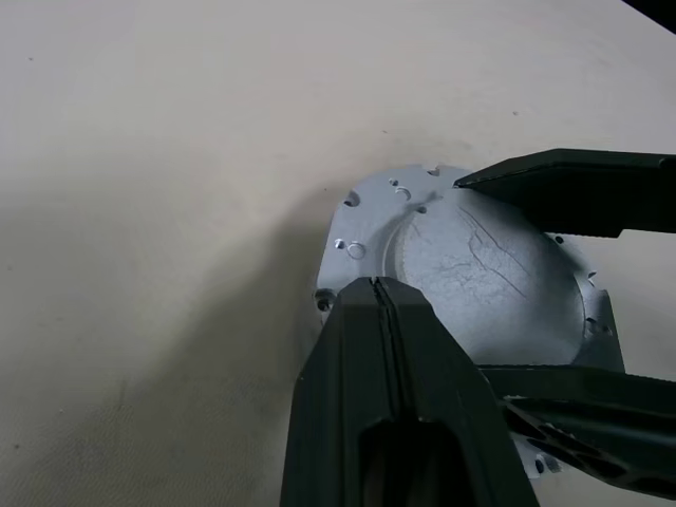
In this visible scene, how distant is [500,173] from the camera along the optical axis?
0.129 meters

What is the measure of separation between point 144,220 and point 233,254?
2.9cm

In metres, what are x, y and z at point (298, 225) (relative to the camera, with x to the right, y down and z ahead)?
(-0.014, -0.010, 0.145)

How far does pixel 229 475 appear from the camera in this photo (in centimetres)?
9.8

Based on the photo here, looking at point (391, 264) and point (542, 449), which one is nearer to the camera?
point (542, 449)

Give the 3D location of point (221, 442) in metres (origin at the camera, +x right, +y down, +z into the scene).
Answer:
(-0.029, 0.046, 0.101)

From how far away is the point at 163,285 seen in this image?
4.63 inches

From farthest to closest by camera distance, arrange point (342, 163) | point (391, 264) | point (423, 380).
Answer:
point (342, 163), point (391, 264), point (423, 380)

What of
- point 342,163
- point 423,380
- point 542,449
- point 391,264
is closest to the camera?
point 423,380

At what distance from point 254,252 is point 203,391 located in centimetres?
4.5

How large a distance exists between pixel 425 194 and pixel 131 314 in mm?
93

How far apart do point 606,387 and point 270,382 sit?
0.079 m

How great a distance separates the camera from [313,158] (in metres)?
0.165

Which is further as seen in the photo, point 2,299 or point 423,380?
point 2,299

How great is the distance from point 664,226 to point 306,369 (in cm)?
12.1

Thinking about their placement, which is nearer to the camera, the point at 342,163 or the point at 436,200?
the point at 436,200

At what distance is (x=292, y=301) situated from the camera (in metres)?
0.128

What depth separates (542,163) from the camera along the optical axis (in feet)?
0.401

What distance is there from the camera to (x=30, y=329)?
0.102 metres

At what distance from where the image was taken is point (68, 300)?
108 millimetres

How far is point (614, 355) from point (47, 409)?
0.480 feet

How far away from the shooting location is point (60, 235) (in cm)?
11.6

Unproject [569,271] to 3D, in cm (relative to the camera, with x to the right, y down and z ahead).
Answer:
(7.1, 0.5, 12.5)
